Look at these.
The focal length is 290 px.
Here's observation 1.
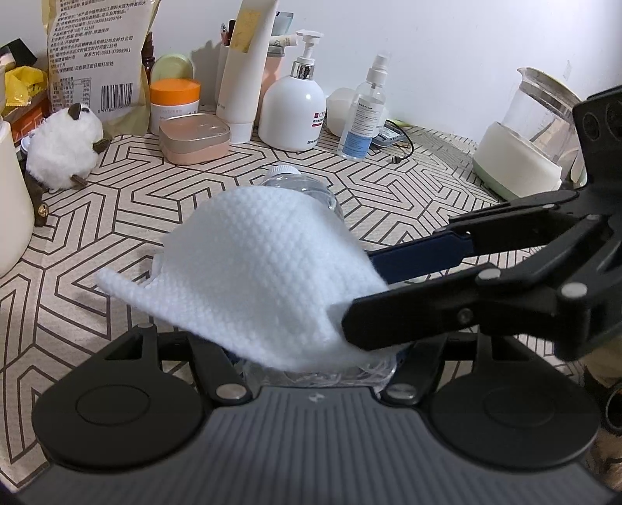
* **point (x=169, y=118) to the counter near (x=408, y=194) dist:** 28.9 centimeters.
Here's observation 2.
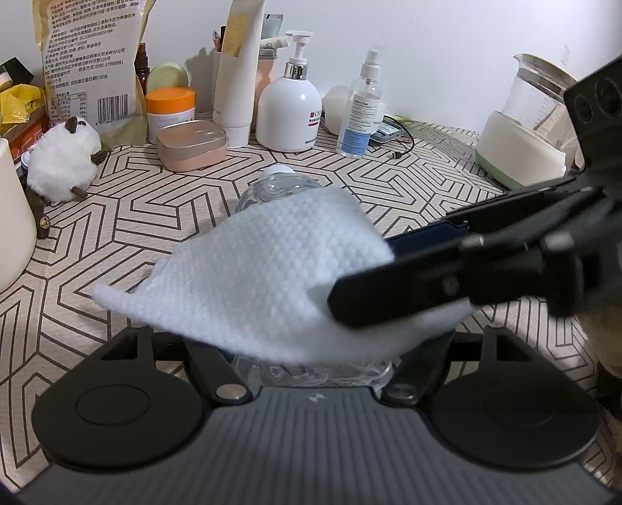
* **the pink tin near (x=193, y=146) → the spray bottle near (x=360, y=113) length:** 18.6 centimeters.
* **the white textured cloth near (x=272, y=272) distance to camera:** 10.3 centimeters.
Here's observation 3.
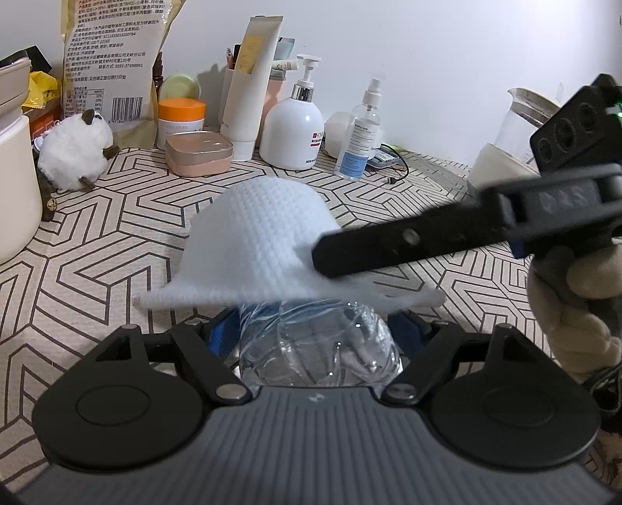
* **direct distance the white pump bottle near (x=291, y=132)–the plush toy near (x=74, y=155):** 23.5 centimeters.
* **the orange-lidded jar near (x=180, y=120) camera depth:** 29.7 centimeters.
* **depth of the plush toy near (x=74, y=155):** 18.1 centimeters.
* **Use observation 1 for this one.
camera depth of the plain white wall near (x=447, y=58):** 47.4 centimeters.
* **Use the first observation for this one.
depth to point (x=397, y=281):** 14.1 centimeters.
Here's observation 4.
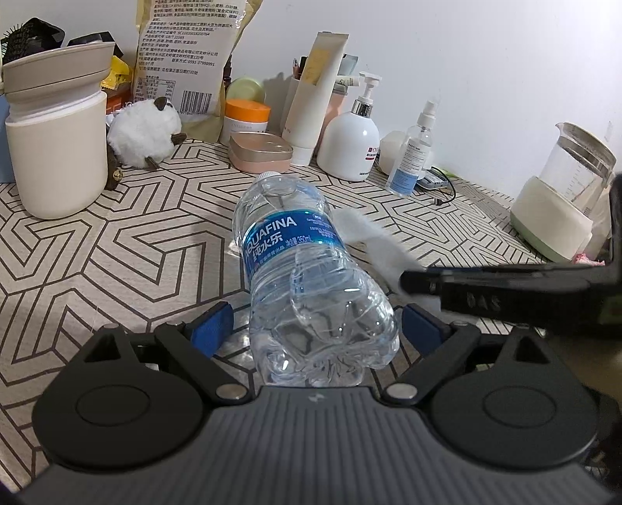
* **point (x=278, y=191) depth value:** 17.1 centimeters.
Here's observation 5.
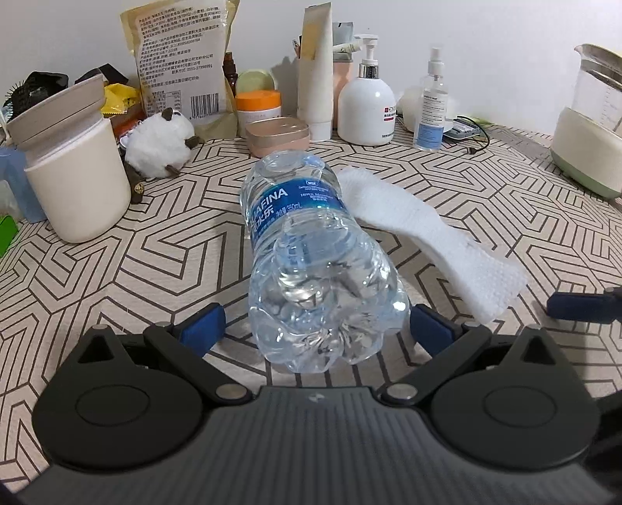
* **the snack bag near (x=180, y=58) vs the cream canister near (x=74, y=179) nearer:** The cream canister.
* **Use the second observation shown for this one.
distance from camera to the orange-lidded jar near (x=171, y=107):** 27.3 centimeters.
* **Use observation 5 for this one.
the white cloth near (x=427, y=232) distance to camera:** 19.2 centimeters.
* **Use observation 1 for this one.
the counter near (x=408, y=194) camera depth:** 32.1 centimeters.
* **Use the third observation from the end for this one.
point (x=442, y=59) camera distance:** 48.7 centimeters.
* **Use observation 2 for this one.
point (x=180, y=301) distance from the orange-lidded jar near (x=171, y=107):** 26.4 centimeters.
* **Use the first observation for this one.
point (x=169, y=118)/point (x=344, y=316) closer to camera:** Point (x=344, y=316).
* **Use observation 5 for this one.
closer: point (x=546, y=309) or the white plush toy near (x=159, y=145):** Point (x=546, y=309).
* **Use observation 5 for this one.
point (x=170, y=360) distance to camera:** 7.0 centimeters.
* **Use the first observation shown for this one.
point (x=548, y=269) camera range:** 6.2 centimeters.
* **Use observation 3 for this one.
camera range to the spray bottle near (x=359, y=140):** 33.7 centimeters.
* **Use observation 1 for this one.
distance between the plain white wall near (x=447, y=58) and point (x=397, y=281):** 57.7 centimeters.
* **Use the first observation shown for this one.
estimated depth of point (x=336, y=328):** 9.1 centimeters.
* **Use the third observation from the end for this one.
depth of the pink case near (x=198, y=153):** 26.7 centimeters.
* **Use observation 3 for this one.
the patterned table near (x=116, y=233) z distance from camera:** 18.4 centimeters.
